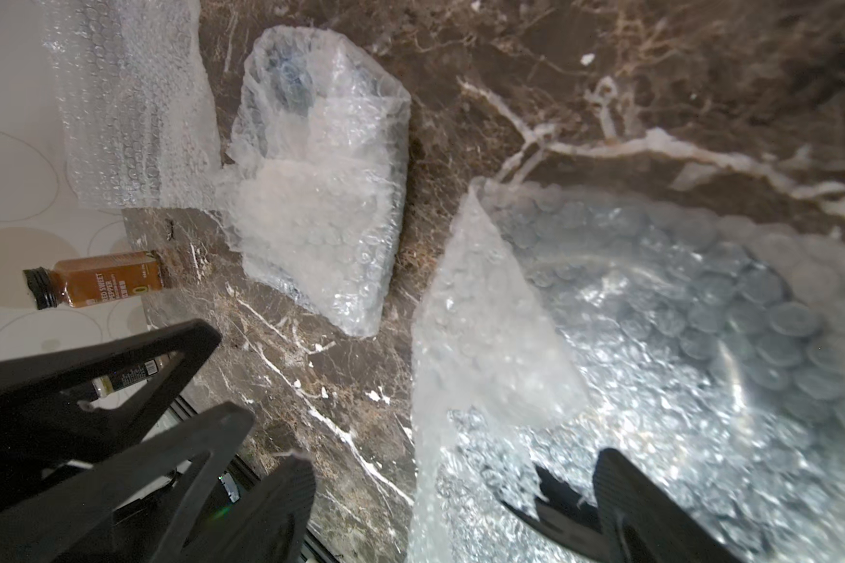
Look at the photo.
How far to the side of the end effector does the grey plate at x=693, y=348 lie?
Right: 0.080 m.
Is the grey plate at x=693, y=348 still farther away than 0.051 m along the line the tool tip is pointing?
Nope.
